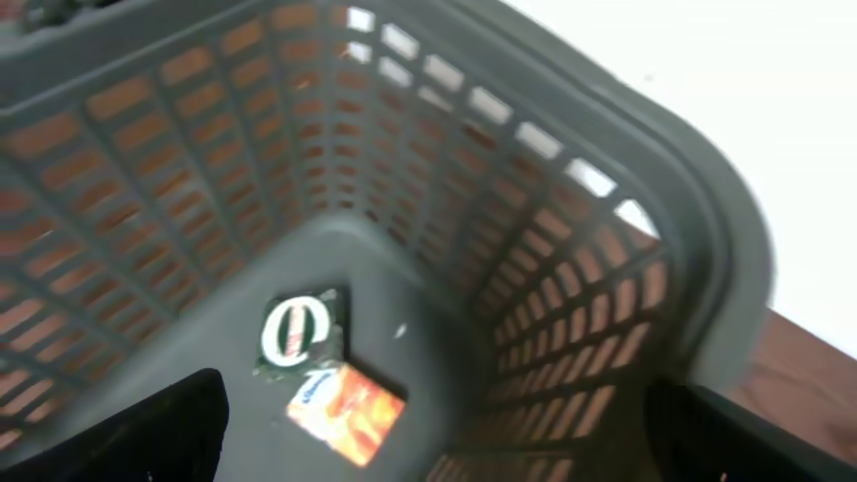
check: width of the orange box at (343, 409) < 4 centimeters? nope
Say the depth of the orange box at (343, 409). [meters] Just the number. 0.323
